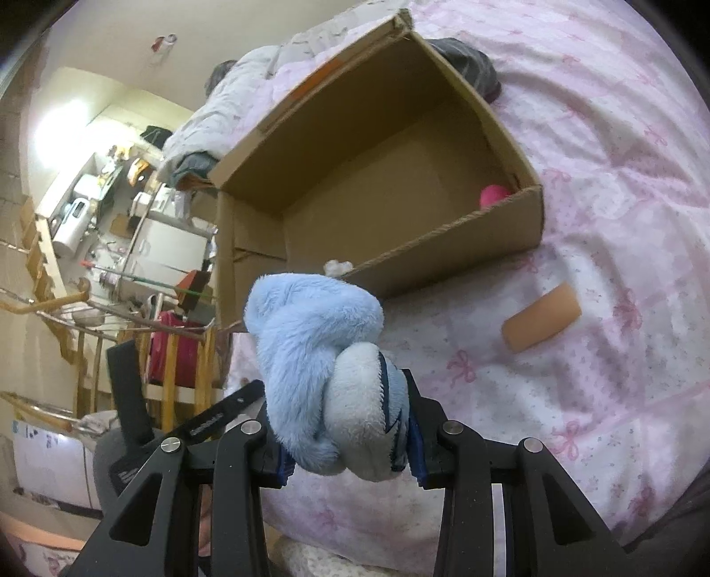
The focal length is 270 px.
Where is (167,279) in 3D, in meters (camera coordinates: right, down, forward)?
(-1.776, -0.274, 2.167)

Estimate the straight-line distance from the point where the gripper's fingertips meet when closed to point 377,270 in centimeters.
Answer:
6.7

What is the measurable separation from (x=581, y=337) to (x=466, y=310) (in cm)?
8.7

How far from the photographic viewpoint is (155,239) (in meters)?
2.154

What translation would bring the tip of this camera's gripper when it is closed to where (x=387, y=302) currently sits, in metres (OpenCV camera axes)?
(0.028, -0.042, 0.106)

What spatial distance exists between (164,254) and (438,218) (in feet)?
9.201

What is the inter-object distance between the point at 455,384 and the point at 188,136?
31.12 inches

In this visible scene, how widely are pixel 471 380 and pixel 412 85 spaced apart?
265 mm

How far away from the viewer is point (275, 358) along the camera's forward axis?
0.266 ft

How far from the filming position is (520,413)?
0.140 metres

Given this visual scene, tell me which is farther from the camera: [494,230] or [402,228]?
[402,228]

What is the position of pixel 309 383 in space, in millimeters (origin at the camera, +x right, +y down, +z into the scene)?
(-13, 22, 78)

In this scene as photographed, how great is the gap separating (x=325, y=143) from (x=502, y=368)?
27.6cm

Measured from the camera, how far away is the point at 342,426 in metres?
0.073

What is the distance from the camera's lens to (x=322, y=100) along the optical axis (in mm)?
201

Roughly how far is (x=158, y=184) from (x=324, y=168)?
10.218 feet

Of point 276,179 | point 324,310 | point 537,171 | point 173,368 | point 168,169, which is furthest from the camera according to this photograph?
point 173,368

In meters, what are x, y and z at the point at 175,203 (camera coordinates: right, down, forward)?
(-0.696, -0.407, 0.848)

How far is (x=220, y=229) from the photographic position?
0.281m

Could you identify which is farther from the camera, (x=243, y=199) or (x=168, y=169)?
(x=168, y=169)

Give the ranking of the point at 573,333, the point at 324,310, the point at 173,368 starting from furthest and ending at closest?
the point at 173,368, the point at 573,333, the point at 324,310

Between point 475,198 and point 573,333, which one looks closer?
point 573,333

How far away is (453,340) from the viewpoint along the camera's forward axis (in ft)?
0.614

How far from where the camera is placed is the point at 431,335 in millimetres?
200

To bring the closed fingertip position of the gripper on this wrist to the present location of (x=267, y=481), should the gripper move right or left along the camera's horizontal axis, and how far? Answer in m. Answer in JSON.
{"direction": "left", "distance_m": 0.027}

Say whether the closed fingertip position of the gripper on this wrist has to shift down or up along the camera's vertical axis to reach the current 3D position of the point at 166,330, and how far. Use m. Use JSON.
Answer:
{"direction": "down", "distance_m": 0.094}

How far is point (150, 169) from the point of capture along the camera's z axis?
218.7cm
